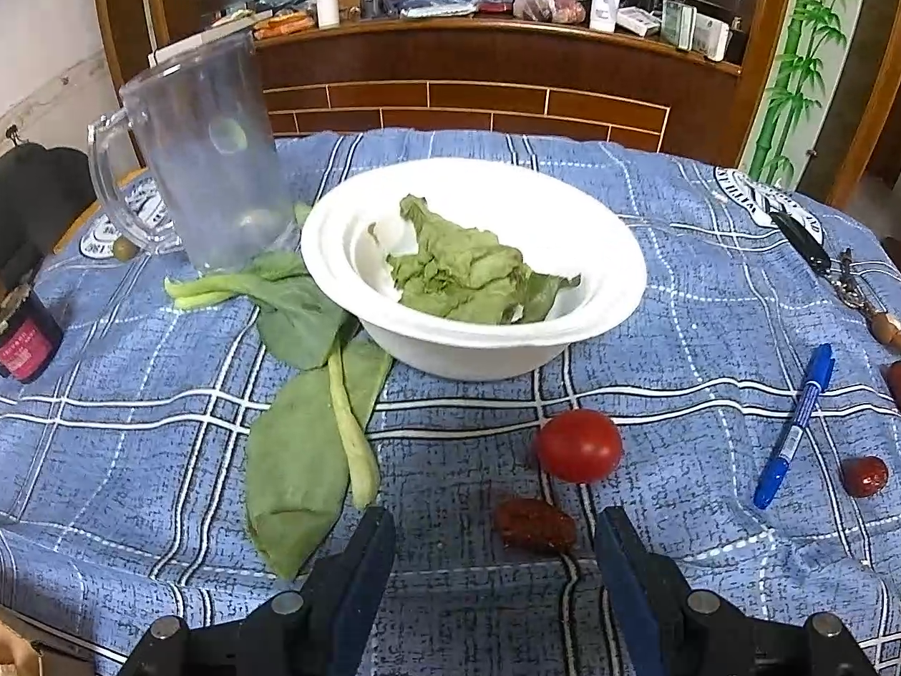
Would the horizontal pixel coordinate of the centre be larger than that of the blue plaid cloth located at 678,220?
no

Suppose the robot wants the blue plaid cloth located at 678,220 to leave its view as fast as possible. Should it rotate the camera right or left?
left

